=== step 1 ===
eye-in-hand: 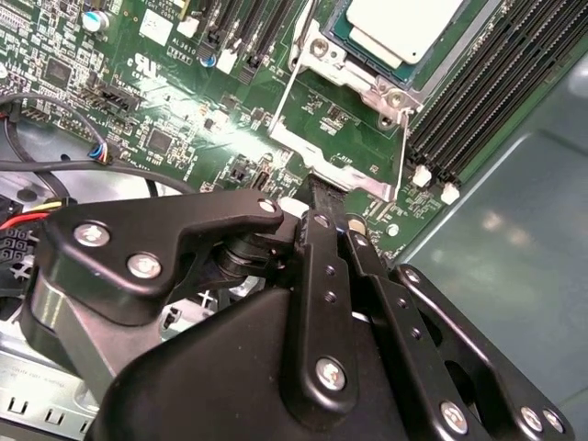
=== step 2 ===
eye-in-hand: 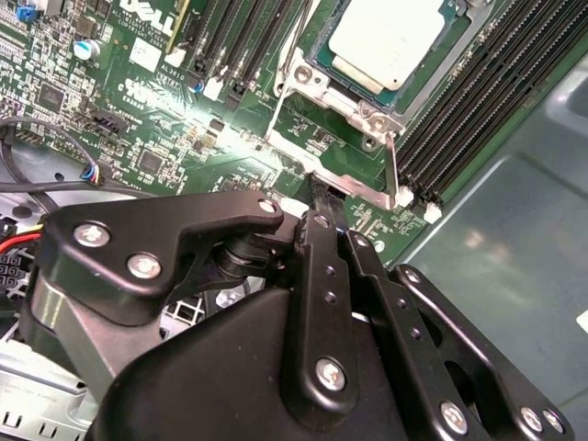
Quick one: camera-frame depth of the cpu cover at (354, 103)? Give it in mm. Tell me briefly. I'd estimate 182 mm.
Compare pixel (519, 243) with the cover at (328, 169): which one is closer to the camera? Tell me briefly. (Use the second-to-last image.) The closer one is pixel (519, 243).
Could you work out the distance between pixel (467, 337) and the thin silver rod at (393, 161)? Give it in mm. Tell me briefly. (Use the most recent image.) It's about 115 mm.
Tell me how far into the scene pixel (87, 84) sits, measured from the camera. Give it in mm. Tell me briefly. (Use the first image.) I'd estimate 184 mm.
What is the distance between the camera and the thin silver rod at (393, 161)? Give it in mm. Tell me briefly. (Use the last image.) Looks like 197 mm.
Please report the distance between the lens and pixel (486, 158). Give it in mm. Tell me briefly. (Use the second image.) That's 203 mm.
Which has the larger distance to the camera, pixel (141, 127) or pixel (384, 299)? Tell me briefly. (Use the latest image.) The more distant is pixel (141, 127).
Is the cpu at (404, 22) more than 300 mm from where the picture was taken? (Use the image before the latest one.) No
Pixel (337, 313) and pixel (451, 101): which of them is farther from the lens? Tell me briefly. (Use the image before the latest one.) Pixel (451, 101) is the farther one.
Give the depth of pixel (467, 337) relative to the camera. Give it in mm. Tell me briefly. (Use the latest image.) 103 mm from the camera.
